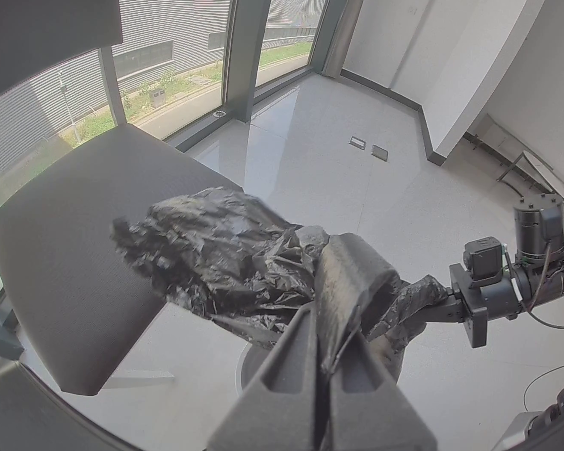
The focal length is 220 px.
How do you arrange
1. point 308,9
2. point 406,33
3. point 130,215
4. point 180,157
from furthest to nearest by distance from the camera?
point 406,33 → point 308,9 → point 180,157 → point 130,215

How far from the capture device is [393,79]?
199.7cm

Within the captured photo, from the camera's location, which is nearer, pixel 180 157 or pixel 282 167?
pixel 180 157

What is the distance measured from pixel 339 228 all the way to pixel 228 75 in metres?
0.988

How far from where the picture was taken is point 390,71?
194.1cm

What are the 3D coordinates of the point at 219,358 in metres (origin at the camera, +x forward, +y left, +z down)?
(0.586, 0.182, 0.375)

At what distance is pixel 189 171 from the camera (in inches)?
14.18

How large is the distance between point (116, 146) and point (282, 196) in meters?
0.682

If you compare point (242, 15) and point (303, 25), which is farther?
point (303, 25)

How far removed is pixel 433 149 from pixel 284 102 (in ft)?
3.952

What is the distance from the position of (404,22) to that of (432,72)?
0.654m

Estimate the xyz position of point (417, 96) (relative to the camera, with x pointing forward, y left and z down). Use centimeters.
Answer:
(201.4, -158.6, -149.7)

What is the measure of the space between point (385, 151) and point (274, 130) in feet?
2.514

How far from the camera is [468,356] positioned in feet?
2.106

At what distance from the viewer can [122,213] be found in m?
0.291

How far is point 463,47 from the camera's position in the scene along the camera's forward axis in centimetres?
119.1

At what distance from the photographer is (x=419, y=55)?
1.664 m

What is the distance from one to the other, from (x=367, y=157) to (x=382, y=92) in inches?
61.65

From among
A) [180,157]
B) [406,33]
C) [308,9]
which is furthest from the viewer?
[406,33]

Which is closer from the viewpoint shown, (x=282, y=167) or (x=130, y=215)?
(x=130, y=215)

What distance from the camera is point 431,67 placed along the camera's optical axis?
169.8 centimetres

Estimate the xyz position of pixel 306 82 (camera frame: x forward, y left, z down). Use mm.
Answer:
(1806, -199, -1336)

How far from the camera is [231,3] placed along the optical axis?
2.357 ft
